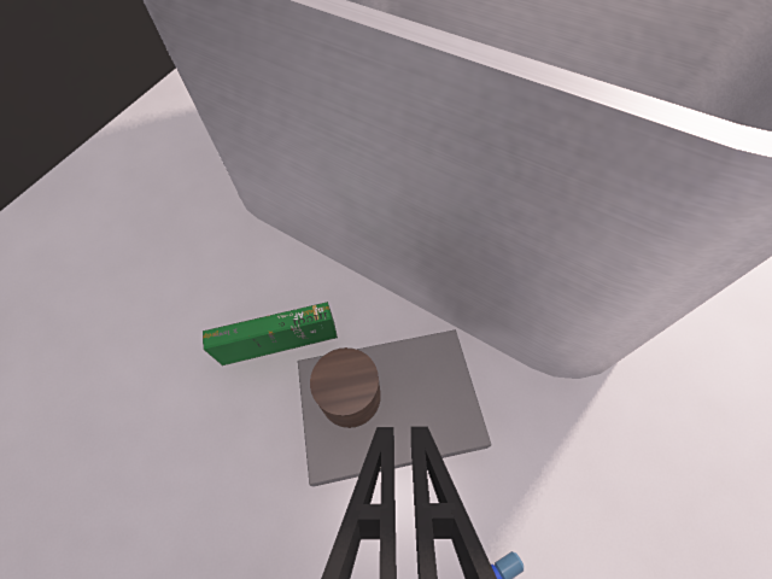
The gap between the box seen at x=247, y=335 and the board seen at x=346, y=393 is 1 centimeter.
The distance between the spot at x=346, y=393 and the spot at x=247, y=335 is 5 centimeters.
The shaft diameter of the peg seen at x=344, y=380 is 3 centimeters.
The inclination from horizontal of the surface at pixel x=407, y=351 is 0°.
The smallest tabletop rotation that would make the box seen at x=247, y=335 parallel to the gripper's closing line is 14°.
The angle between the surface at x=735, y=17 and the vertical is 0°.
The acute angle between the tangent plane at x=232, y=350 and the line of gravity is 0°.
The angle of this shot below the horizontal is 61°.
